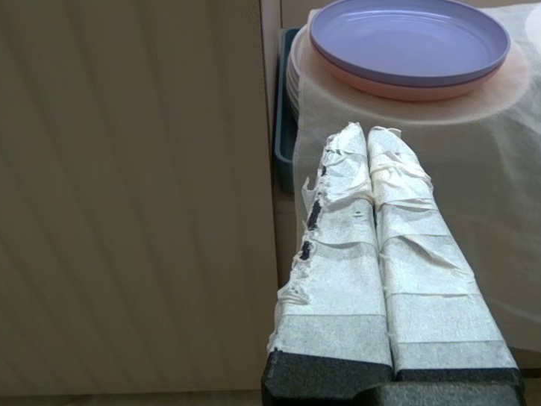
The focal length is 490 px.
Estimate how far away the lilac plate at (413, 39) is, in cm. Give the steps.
Actual span ≈ 19.3 cm
Edge pixels: (309, 30), (509, 48)
Apparent span = √((509 - 309)² + (48 - 30)²) = 201 px
Depth = focal length · actual span / apparent span = 490 · 19.3 / 201 = 47.0 cm
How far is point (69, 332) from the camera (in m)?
0.54
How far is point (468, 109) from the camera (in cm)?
42.4
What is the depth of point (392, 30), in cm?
51.7
